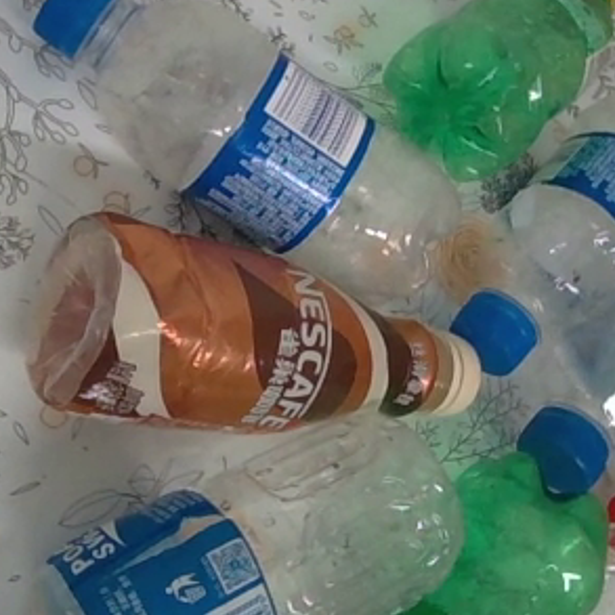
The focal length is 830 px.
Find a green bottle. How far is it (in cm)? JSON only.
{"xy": [479, 78], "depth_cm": 30.0}
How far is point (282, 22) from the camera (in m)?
0.339
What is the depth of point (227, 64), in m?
0.266
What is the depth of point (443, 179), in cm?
29.2
